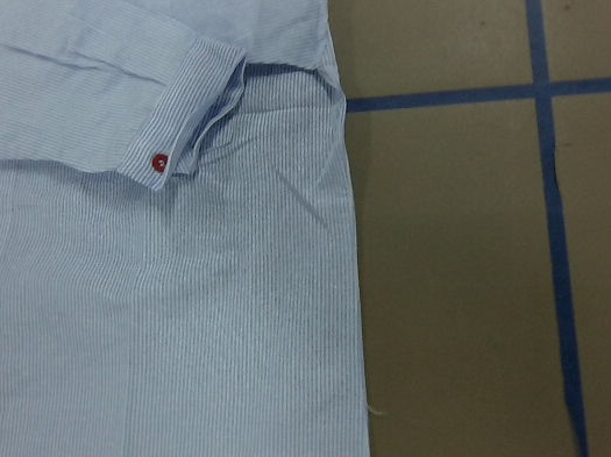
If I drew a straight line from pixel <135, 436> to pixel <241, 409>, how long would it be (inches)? 2.8 inches
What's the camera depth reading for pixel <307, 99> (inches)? 14.4 inches
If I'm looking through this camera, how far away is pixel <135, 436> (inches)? 13.7 inches
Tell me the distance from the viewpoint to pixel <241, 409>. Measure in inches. 13.4 inches
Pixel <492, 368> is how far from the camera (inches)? 12.4 inches
